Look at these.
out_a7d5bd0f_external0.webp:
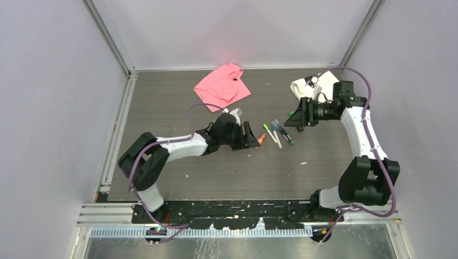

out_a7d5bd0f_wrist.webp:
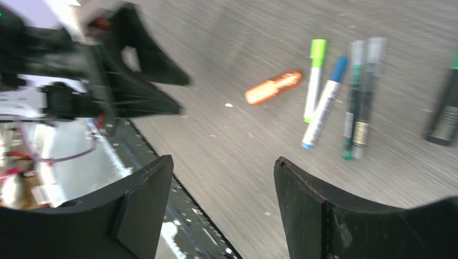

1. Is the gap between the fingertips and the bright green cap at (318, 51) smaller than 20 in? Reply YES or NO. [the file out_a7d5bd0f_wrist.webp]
YES.
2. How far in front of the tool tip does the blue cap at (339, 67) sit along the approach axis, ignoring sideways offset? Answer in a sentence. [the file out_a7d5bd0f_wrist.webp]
It's 6.3 in.
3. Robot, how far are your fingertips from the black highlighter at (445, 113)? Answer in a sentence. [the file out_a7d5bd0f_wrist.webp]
That's about 9.2 in.
